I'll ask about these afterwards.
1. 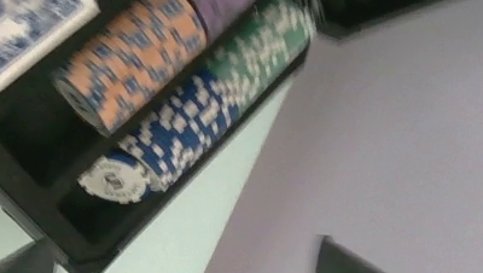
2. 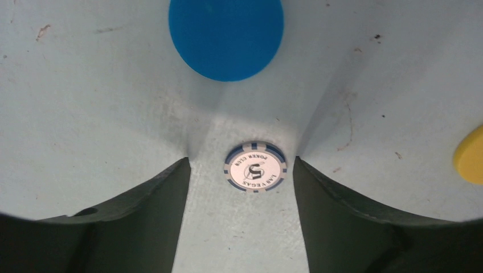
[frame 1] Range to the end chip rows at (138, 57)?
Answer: Around 23.4 centimetres.
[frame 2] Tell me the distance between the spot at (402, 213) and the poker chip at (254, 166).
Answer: Around 9.0 centimetres.
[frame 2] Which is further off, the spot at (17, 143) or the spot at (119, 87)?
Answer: The spot at (17, 143).
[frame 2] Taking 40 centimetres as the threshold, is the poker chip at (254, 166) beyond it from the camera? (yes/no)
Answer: No.
